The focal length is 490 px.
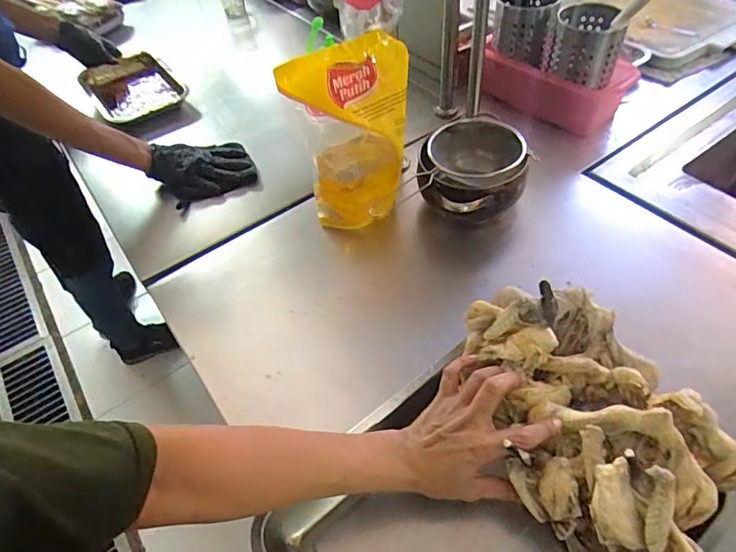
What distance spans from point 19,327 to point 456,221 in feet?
8.255

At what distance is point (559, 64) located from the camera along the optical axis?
93.8 cm

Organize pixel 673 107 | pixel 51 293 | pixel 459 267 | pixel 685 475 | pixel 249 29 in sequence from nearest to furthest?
pixel 685 475, pixel 459 267, pixel 673 107, pixel 249 29, pixel 51 293

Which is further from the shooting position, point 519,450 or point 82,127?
point 82,127

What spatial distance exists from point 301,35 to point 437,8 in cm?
90.2

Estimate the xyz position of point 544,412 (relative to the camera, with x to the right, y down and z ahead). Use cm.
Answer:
(17.2, 13.4, 47.4)

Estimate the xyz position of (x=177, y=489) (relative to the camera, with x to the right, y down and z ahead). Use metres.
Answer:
(-0.153, 0.172, 0.389)

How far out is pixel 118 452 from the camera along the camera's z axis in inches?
13.68

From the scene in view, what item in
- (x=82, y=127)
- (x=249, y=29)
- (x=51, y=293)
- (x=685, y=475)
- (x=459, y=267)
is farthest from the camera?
(x=51, y=293)

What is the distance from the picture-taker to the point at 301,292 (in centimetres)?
74.9

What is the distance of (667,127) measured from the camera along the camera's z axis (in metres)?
0.974

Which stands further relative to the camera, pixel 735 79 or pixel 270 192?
pixel 735 79

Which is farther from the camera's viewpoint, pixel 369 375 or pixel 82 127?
pixel 82 127

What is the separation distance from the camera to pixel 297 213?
837mm

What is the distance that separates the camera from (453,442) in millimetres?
467

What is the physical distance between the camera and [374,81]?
700mm

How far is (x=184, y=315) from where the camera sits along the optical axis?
738mm

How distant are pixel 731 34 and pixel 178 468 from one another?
1.447 meters

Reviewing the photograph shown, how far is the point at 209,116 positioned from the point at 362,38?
0.557m

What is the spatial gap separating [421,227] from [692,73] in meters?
0.798

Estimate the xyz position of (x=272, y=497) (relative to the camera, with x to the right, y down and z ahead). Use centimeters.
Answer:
(-8.4, 19.3, 42.4)

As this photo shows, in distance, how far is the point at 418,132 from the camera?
99.1 centimetres

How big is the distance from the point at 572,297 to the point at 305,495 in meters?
0.347
